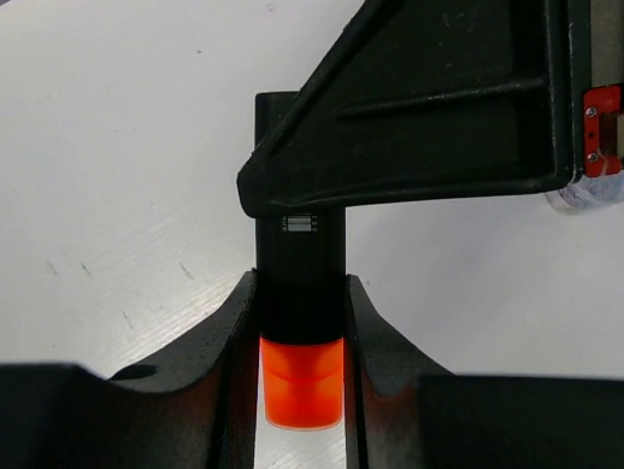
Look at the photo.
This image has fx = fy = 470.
> From the jaws, how far left or right is the orange cap located at (300, 384)? In centimetres, please.
left by 0.1 cm
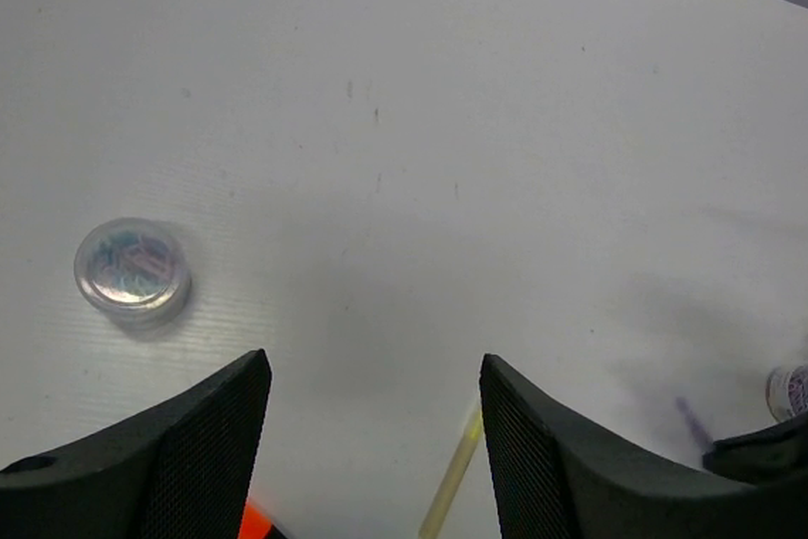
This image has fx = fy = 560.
> From the jaws, how far left or right is the beige stick located at (452, 491)? In centimetres, please.
right by 4.7 cm
